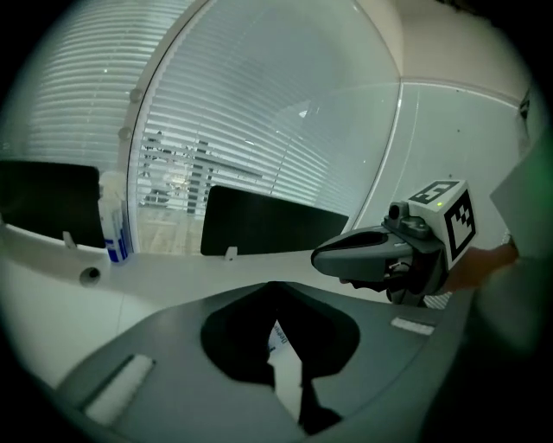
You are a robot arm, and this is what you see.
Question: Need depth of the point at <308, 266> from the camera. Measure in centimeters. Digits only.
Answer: 55.3

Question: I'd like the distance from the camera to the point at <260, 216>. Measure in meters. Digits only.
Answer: 0.430

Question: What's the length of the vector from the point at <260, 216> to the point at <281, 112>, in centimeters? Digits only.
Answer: 34.8

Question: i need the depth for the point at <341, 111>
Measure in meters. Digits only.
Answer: 0.436

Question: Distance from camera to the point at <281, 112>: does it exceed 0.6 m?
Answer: no

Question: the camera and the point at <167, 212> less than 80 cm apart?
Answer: yes

